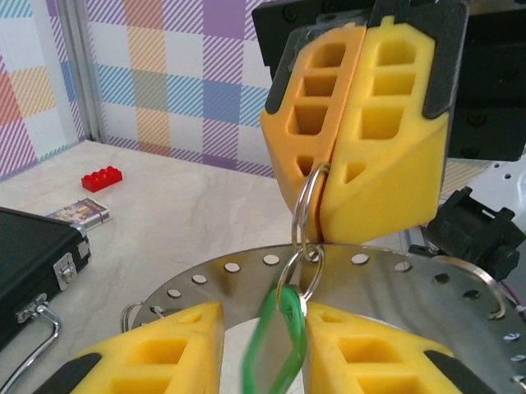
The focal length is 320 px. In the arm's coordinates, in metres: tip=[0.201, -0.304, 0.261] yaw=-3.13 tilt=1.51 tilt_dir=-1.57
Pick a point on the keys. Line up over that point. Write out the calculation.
Keys: pixel (294, 341)
Going straight down, the gripper lands at: (261, 320)
Gap right in the image ≈ 0.009 m
Gap up in the image ≈ -0.007 m
Image right, in the arm's axes = (cos(yaw), sin(yaw)) = (cos(-3.13), sin(-3.13)) = (-1.000, -0.012)
Image up, in the arm's axes = (-sin(yaw), cos(yaw)) = (0.012, -1.000)
Move = gap right * image right + gap up * image up = 0.009 * (-1.000, -0.012) + (-0.007) * (0.012, -1.000) = (-0.009, 0.007) m
Goal = tip + move = (0.201, -0.304) + (-0.009, 0.007) = (0.192, -0.297) m
Length of the move = sqrt((-0.009)^2 + 0.007^2) = 0.011 m
Lined up already (within 0.02 m)? 0.011 < 0.02, so yes
